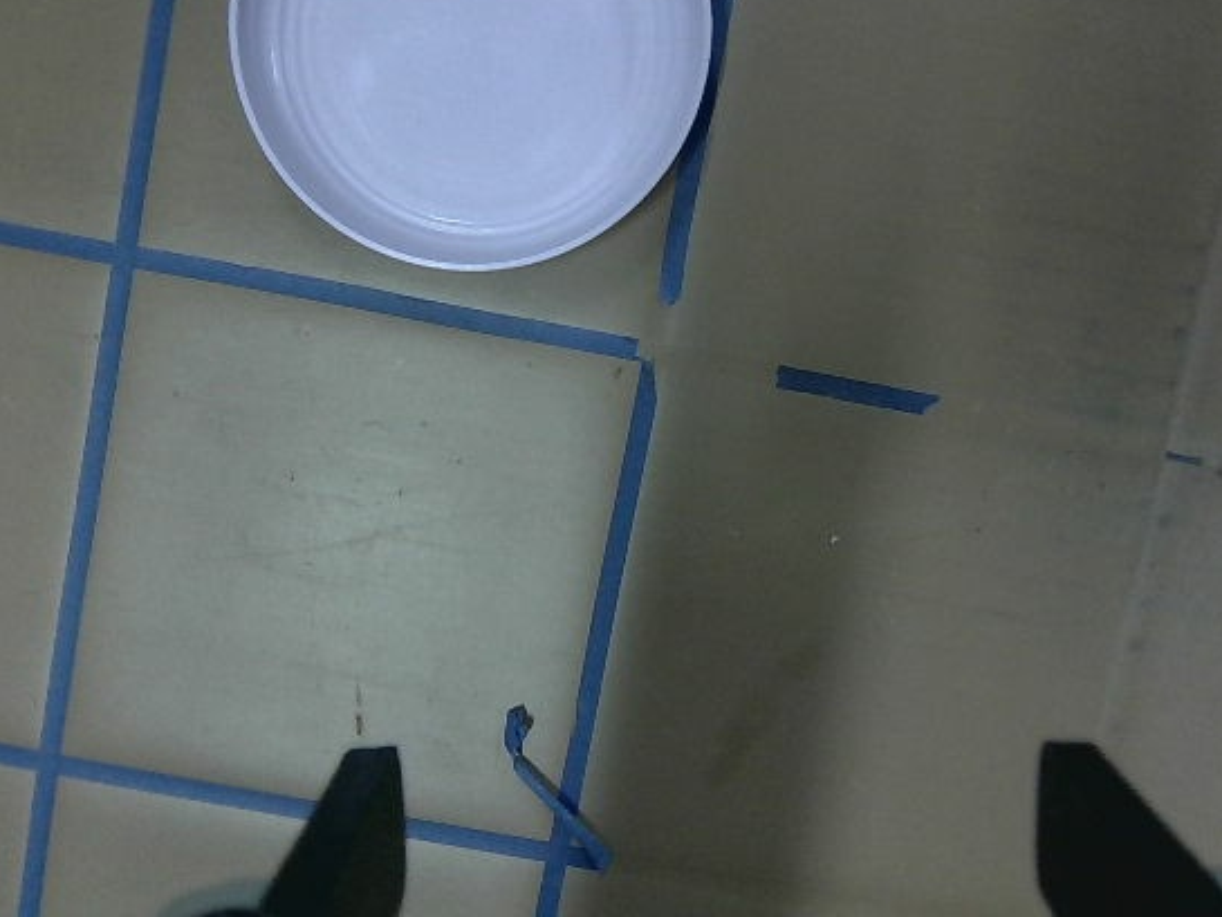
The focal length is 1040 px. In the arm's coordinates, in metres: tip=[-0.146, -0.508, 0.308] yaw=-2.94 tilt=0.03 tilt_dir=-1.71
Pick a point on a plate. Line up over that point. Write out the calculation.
Plate: pixel (471, 19)
Going straight down, the gripper lands at: (666, 454)
Offset right in the picture ≈ -0.082 m
Offset up in the picture ≈ 0.193 m
Picture right, in the arm's axes = (cos(yaw), sin(yaw)) = (cos(-2.94), sin(-2.94)) = (-0.980, -0.200)
Picture up, in the arm's axes = (-sin(yaw), cos(yaw)) = (0.200, -0.980)
Move = offset right · picture right + offset up · picture up = -0.082 · (-0.980, -0.200) + 0.193 · (0.200, -0.980) = (0.119, -0.173) m
Target = tip + move = (-0.146, -0.508) + (0.119, -0.173) = (-0.027, -0.681) m
Length of the move = √(0.119² + (-0.173)²) = 0.210 m
Lined up to begin with (within 0.02 m)? 0.210 ≥ 0.02, so no
